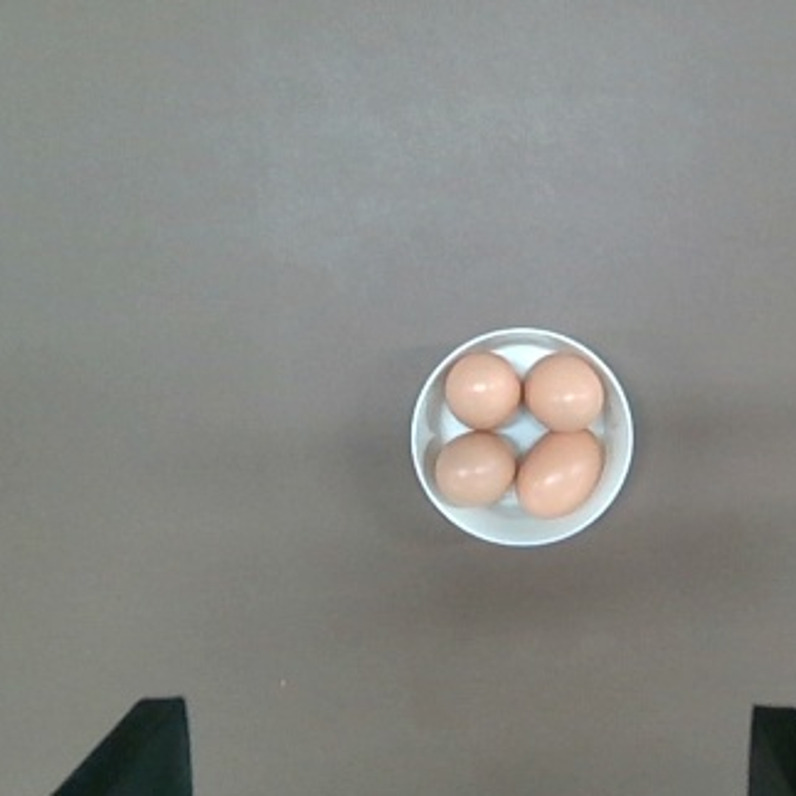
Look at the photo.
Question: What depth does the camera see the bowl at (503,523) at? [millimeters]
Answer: 528

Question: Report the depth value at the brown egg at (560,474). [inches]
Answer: 20.3

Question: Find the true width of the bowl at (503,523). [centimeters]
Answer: 12.1

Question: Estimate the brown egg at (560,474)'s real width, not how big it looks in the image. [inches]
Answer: 1.7

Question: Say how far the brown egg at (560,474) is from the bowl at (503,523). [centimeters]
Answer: 4.4

